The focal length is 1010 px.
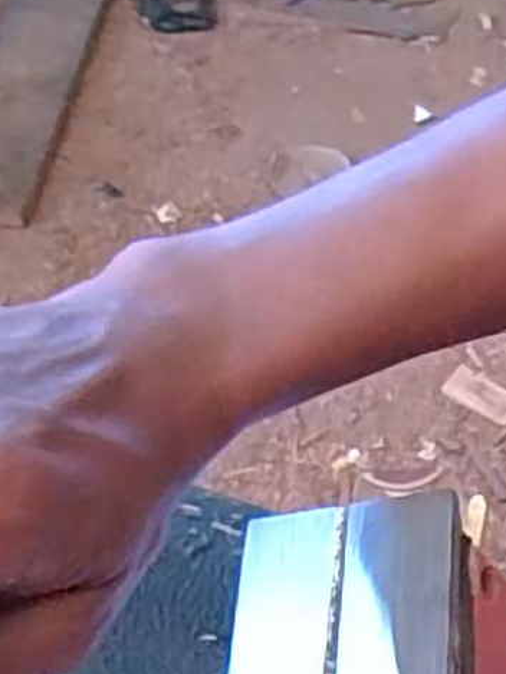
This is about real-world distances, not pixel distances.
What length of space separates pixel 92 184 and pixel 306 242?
84.3 centimetres

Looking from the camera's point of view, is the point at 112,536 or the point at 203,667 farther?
the point at 203,667

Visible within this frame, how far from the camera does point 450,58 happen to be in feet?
4.137

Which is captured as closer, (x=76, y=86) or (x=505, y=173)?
(x=505, y=173)

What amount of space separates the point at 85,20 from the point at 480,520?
2.602 feet

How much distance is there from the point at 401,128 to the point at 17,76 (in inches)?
17.16

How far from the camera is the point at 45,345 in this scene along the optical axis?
0.215 metres

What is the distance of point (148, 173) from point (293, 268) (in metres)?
0.866

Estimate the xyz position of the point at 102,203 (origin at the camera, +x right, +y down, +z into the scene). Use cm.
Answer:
(-15.0, -13.1, 105.7)

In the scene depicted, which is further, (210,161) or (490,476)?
(210,161)

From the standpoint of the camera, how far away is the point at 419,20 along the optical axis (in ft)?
4.264

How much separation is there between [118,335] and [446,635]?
0.116 metres

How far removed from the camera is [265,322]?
24.6 centimetres

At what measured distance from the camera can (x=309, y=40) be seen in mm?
1274

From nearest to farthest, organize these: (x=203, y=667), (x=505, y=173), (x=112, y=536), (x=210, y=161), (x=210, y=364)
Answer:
(x=112, y=536), (x=210, y=364), (x=505, y=173), (x=203, y=667), (x=210, y=161)

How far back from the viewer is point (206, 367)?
234mm

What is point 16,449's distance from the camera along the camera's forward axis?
0.172 m

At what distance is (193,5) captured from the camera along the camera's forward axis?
4.305 feet

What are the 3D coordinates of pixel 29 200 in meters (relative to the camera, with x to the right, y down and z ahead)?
(-0.223, -0.133, 1.057)

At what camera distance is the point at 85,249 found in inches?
40.51

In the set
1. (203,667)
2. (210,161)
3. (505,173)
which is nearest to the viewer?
(505,173)

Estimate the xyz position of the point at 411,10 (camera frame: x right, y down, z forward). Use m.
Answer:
(0.201, -0.403, 1.321)

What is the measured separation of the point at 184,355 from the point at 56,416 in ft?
0.163
